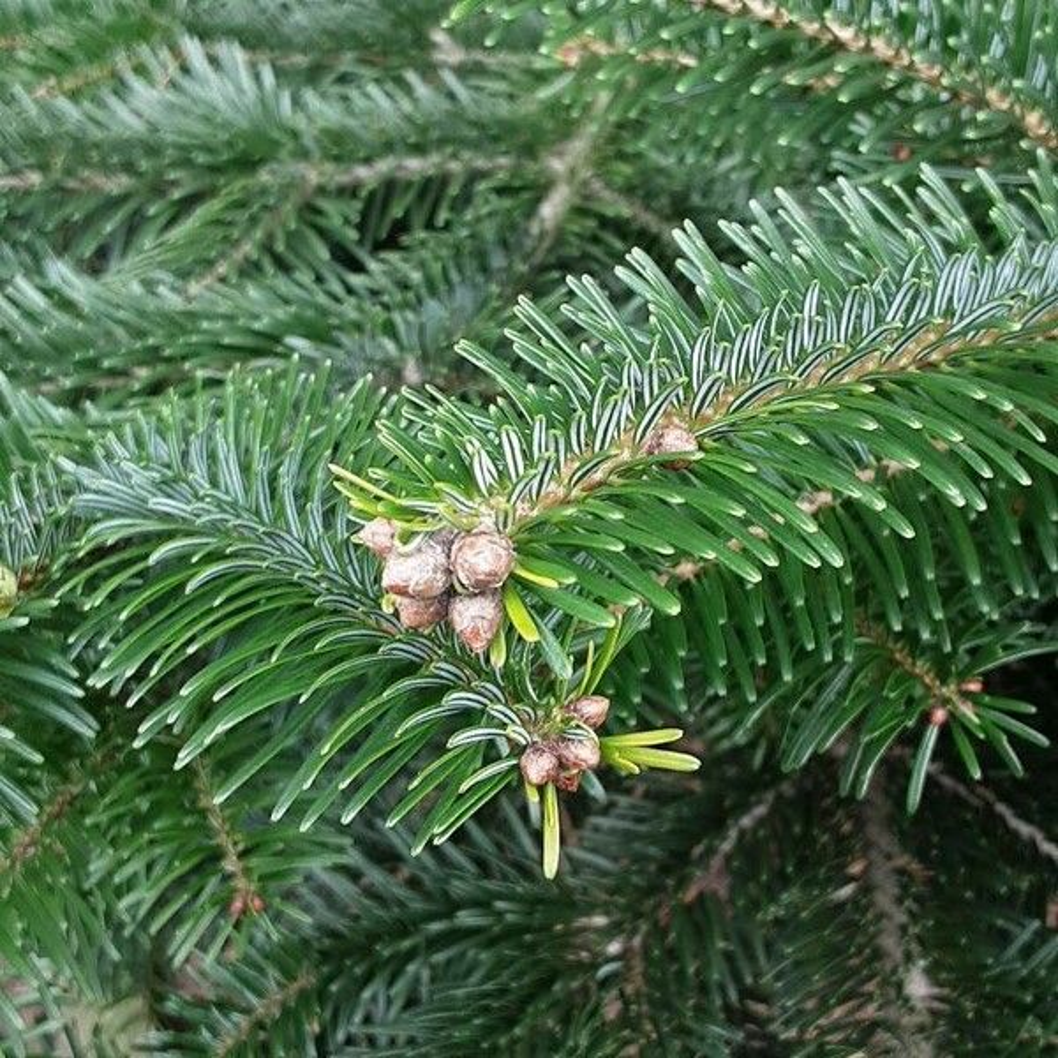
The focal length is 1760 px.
Query: How far back from the lens is the conifer branch at x=713, y=418? I need it in cm. Just the number.
Result: 24.2
Query: Please give distance of the conifer branch at x=713, y=418 from the spot at pixel x=438, y=582. I need it in cm. Just the number.
Result: 5.1
Query: Let me know the depth of the spot at pixel x=76, y=755. I need it in cm. Just the number.
Result: 29.0
Query: For this image, is the spot at pixel x=438, y=582 less than 8.6 centimetres away from the camera?
Result: No.
Query: Where along the depth axis is the spot at pixel x=940, y=856, counting from the camera? I need it in cm. Just the number.
Result: 35.3
